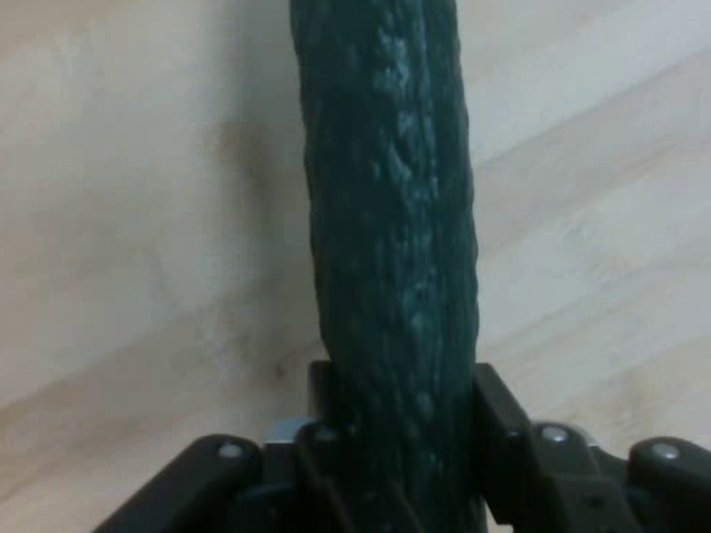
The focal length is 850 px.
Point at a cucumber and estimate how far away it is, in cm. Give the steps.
Location: (387, 201)
Edge pixels: (309, 236), (473, 220)
Apparent size = sqrt((473 - 309)^2 + (236 - 220)^2) = 165 px
Physical size ≈ 3.1 cm
Depth = focal length * physical size / apparent size = 850 * 3.1 / 165 = 16.0 cm
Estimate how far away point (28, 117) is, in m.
0.26
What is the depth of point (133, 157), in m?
0.26
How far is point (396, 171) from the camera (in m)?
0.15
